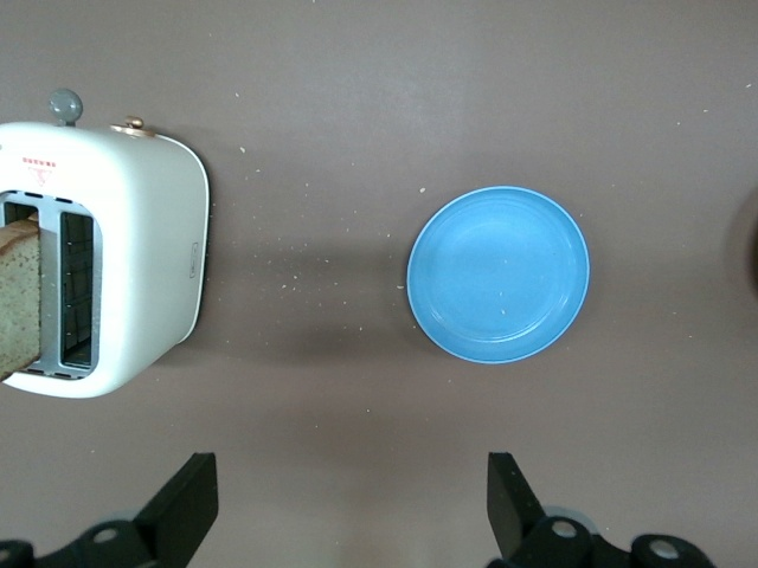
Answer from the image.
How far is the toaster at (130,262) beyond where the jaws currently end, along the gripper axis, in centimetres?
About 20.0 centimetres.
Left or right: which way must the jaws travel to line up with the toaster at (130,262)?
The answer is left.
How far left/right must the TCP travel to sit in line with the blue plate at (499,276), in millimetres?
Roughly 140 millimetres right.
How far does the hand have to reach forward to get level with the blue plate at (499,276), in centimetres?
35.8 centimetres in the pointing direction.
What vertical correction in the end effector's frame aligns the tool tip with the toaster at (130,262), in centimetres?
Go 6.6 centimetres up.
